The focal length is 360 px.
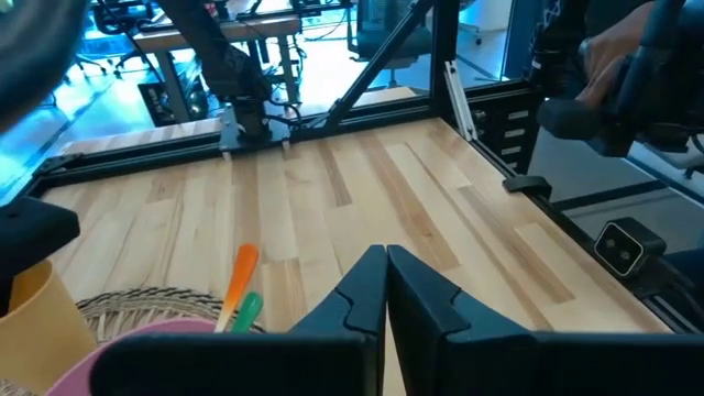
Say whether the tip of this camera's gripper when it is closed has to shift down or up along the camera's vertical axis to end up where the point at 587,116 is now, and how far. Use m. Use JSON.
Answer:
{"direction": "up", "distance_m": 0.093}

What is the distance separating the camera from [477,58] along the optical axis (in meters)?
3.328

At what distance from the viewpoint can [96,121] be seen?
3.010 m

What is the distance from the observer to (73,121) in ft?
10.048

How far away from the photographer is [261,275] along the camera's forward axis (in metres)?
0.413

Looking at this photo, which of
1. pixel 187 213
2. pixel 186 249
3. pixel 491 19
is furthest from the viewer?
pixel 491 19

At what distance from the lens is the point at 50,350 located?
28.8 cm

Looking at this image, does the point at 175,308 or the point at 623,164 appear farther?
the point at 623,164

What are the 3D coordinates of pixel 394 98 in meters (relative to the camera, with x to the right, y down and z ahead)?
(0.087, -0.227, 0.783)

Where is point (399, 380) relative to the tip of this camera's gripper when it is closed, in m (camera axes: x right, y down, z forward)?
(0.028, 0.133, 0.193)

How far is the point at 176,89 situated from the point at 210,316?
5.963ft

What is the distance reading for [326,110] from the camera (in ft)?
2.444

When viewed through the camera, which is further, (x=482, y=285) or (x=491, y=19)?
(x=491, y=19)

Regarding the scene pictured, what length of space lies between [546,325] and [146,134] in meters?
0.790

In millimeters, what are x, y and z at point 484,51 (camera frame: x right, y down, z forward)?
(1272, -1473, 3467)

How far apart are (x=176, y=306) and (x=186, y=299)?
1.1cm

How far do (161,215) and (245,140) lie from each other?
0.198 meters

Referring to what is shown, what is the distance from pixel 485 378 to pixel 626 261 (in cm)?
40.0

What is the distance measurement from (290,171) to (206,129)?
282 mm

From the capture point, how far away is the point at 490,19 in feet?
11.768

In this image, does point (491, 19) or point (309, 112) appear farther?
point (491, 19)

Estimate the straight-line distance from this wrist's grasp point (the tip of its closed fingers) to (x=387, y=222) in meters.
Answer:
0.362

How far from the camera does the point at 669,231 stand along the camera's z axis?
1.579 m

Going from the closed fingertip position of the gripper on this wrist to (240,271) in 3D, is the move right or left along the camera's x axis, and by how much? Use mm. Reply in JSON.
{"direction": "left", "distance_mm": 100}

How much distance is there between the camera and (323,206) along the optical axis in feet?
1.674

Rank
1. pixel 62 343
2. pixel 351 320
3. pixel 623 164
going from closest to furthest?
1. pixel 351 320
2. pixel 62 343
3. pixel 623 164

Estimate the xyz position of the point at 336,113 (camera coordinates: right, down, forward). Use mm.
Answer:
(-36, -168, 685)
